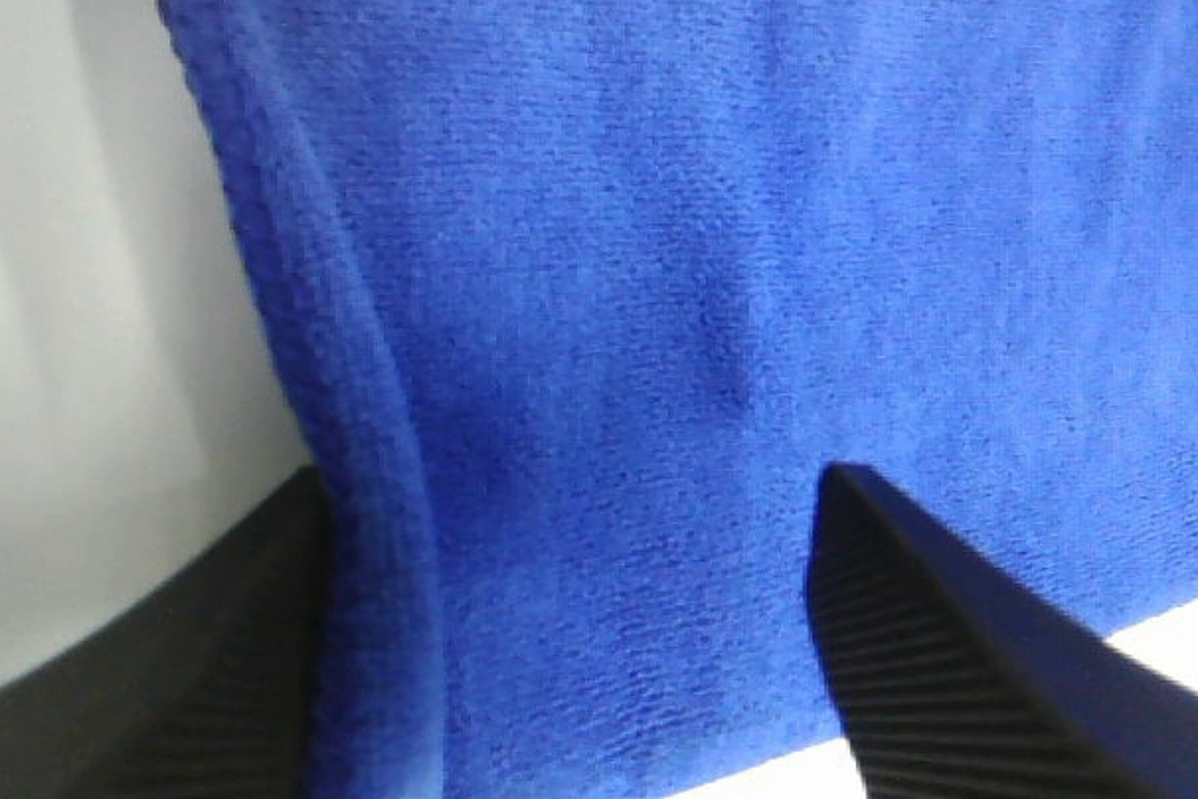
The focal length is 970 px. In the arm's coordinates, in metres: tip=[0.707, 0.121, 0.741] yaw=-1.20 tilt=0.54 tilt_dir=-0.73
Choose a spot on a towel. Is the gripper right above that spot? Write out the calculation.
Towel: at (669, 180)
Going straight down, the gripper lands at: (532, 504)
Error right in the image ≈ 0.021 m
Error up in the image ≈ 0.043 m
Image right, in the arm's axes = (cos(yaw), sin(yaw)) = (cos(-1.20), sin(-1.20)) = (0.362, -0.932)
Image up, in the arm's axes = (-sin(yaw), cos(yaw)) = (0.932, 0.362)
Move = error right × image right + error up × image up = 0.021 × (0.362, -0.932) + 0.043 × (0.932, 0.362) = (0.048, -0.004) m
Target = tip + move = (0.707, 0.121) + (0.048, -0.004) = (0.755, 0.117) m
Length of the move = √(0.048² + (-0.004)²) = 0.048 m
Lined up (within 0.02 m)? 0.048 ≥ 0.02, so no
